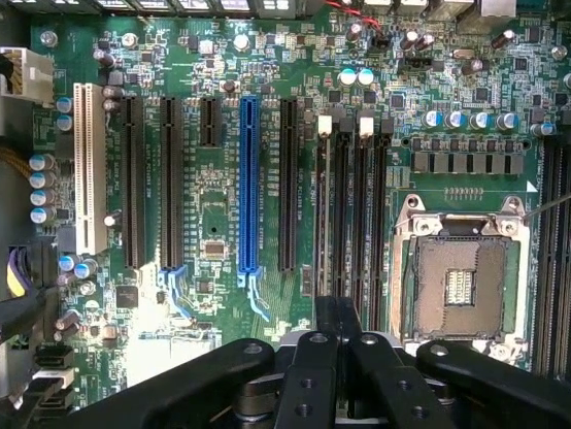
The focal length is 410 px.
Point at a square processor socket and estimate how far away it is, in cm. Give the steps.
Location: (461, 269)
Edge pixels: (461, 337), (463, 237)
Apparent span = √((463 - 461)² + (337 - 237)²) = 100 px
Real span ≈ 5.6 cm
Distance from the camera = focal length · real span / apparent span = 410 · 5.6 / 100 = 23.0 cm
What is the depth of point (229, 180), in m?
0.217
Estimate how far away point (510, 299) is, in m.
0.224
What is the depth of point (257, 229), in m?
0.216
